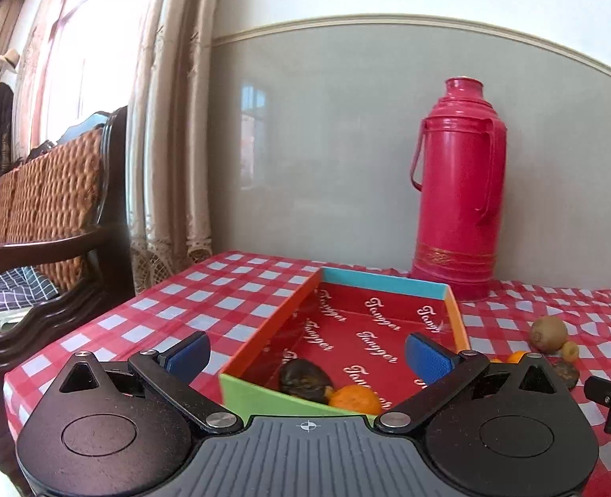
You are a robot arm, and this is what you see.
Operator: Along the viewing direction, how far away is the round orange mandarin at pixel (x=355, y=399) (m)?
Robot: around 0.183 meters
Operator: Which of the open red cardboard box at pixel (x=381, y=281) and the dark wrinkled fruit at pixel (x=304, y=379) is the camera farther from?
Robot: the open red cardboard box
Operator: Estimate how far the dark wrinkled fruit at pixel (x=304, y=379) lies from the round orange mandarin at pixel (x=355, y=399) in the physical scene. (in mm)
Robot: around 47 millimeters
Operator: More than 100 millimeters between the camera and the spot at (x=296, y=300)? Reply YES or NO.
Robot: YES
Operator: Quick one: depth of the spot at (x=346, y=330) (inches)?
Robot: around 13.5 inches
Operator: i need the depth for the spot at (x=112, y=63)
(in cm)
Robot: around 84.8 centimeters
